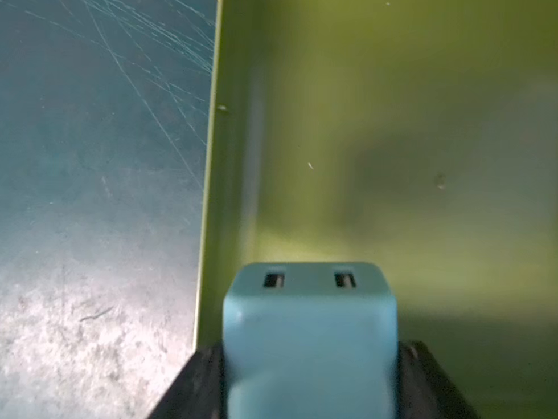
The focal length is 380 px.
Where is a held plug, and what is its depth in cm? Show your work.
Location: (309, 363)
Edge pixels: (225, 387), (396, 386)
Apparent size = sqrt((396 - 225)^2 + (387 - 386)^2) = 171 px
True size ≈ 3.7 cm
Depth = focal length * true size / apparent size = 380 * 3.7 / 171 = 8.2 cm
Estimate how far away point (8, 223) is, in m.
0.163
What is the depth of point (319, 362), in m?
0.083
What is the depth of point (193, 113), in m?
0.170
